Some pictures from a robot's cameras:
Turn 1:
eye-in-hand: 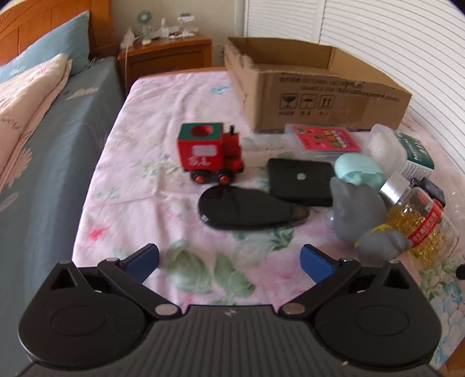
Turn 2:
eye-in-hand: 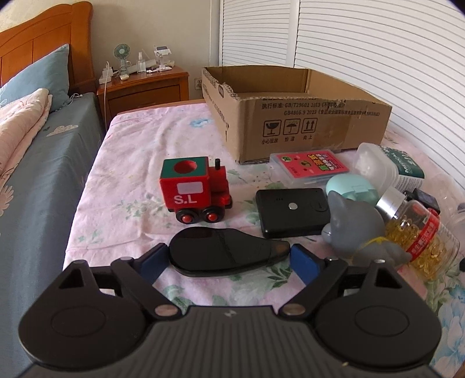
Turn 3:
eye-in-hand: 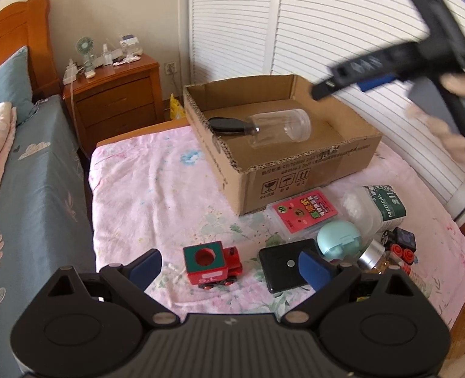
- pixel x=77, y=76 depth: 85 cm.
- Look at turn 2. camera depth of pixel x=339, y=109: 22 cm.
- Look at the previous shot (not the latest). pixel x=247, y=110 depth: 19 cm.
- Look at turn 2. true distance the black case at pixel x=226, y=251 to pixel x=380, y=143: 31 cm.
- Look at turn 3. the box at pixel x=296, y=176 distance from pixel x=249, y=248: 10 cm.
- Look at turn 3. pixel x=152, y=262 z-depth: 12 cm.
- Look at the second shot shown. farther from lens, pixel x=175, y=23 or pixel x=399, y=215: Pixel x=175, y=23.
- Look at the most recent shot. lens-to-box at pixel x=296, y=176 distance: 26 cm.
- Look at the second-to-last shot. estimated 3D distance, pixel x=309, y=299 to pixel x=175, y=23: 155 cm.
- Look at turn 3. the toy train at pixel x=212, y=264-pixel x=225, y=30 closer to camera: The toy train at pixel x=212, y=264.
